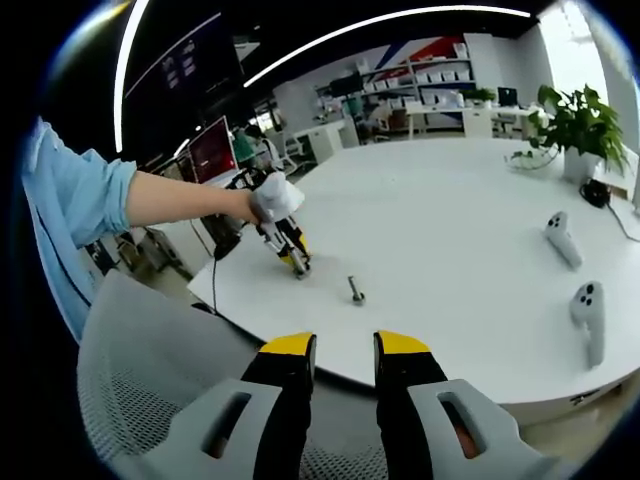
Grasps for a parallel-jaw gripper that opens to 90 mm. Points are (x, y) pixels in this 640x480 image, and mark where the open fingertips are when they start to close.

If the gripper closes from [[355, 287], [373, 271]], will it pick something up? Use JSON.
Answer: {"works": false, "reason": "finger_hits_object"}

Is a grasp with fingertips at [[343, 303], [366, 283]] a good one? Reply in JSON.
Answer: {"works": true}

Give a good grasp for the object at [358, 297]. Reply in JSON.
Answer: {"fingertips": [[346, 300], [365, 288]]}

